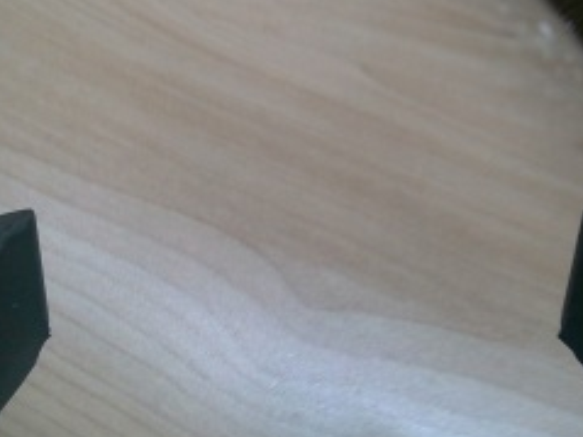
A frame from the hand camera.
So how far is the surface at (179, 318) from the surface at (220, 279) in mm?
~18 mm.
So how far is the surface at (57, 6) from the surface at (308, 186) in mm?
~153 mm.
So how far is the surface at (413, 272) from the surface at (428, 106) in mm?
~76 mm.
